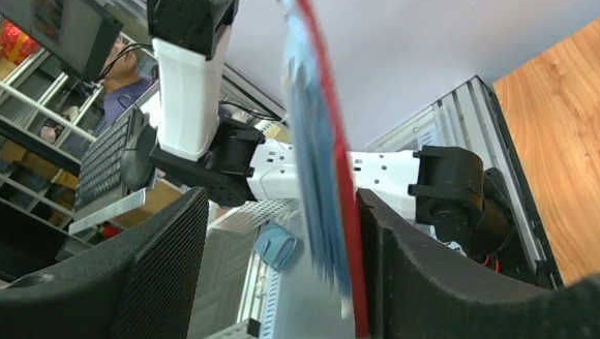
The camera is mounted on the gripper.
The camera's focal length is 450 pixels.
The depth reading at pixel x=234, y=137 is 53.6 centimeters.
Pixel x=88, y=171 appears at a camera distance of 83.6 centimeters.
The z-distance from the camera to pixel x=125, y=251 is 9.0 centimeters.
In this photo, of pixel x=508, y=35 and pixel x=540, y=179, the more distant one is pixel x=508, y=35.
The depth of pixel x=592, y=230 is 46.3 centimeters.
